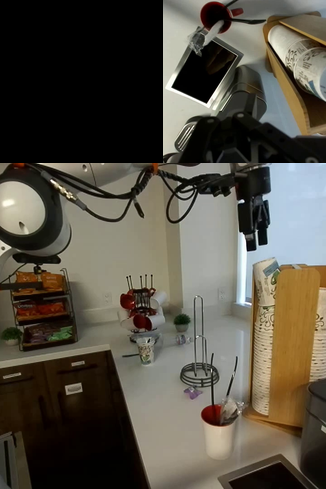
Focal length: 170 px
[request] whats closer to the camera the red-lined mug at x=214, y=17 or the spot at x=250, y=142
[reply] I'd say the spot at x=250, y=142.
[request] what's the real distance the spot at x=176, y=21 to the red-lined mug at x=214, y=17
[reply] Just about 16.8 cm.
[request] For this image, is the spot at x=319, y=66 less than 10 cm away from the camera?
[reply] no
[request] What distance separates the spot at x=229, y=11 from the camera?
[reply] About 50.9 cm from the camera.
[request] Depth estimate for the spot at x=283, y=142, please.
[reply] Approximately 8.1 cm.
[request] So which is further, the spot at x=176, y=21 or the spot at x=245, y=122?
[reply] The spot at x=176, y=21 is the farther one.
